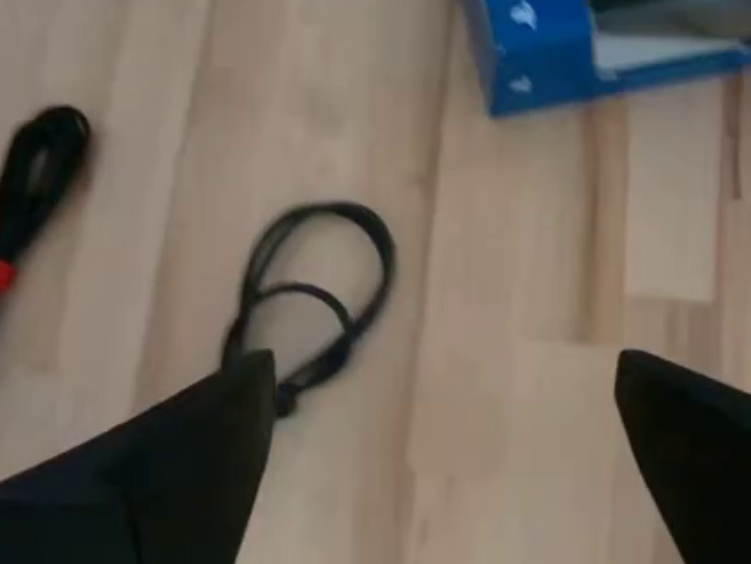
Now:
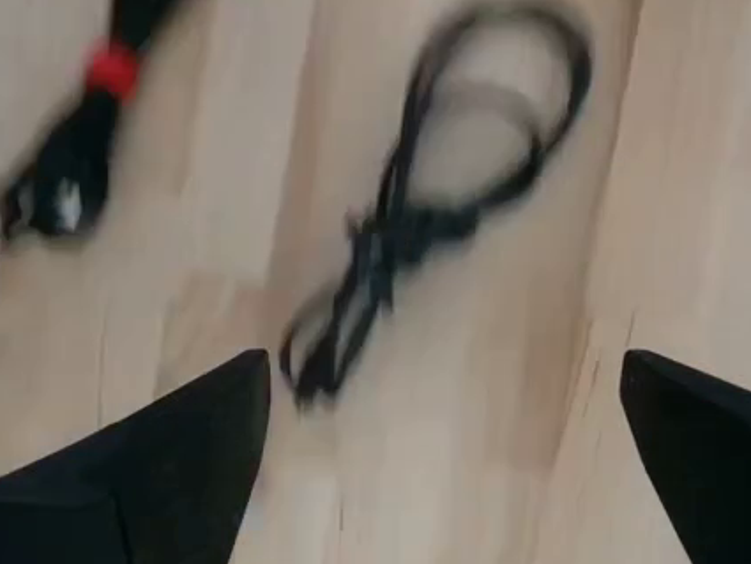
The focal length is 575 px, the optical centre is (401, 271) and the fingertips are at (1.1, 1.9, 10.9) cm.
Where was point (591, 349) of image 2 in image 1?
[417, 507]
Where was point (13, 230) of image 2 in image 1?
out of view
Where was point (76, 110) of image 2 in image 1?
out of view
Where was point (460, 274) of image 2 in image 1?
[290, 448]
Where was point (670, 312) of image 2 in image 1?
[483, 470]
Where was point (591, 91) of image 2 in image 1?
[397, 279]
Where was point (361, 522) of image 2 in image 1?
out of view
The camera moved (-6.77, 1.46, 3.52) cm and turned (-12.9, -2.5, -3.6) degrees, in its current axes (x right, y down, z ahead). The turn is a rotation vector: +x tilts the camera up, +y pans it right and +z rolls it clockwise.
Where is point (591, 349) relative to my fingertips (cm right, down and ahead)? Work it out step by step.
Match in image 1: (417, 507)
Lens distortion: small
Without the rotation = (417, 507) rotated by (12.9, 2.5, 3.6) degrees = (430, 368)
Disparity in x = 430 − 591 = -161 px
Pixels from centre = 430 − 401 = 29 px
Depth = (focal length × move right − pixels from centre × move ahead) ÷ disparity = (575 × (-6.77) − 29 × 3.52) ÷ (-161) = (-3892.75 − 102.08) ÷ (-161) = -3994.83 ÷ (-161) = 24.8 cm
Right of the camera = (x − centre x) × depth ÷ focal length = (591 − 401) × 24.8 ÷ 575 = 8.2 cm
Down from the camera = (y − centre y) × depth ÷ focal length = (349 − 271) × 24.8 ÷ 575 = 3.4 cm
Offset = (right, down, depth) − fingertips = (8.2, 3.4, 24.8) − (1.1, 1.9, 10.9) = (7.1, 1.5, 13.9) cm
Between the fingers? no
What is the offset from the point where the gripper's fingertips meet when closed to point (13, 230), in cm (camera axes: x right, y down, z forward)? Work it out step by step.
Match in image 1: out of view, so can't triangulate
Estimated depth ≈ 26.9 cm
Right of the camera ≈ -18.4 cm
Down from the camera ≈ -1.9 cm
Offset = (right, down, depth) − fingertips = (-18.4, -1.9, 26.9) − (1.1, 1.9, 10.9) = (-19.5, -3.8, 16.0) cm
Between the fingers? no
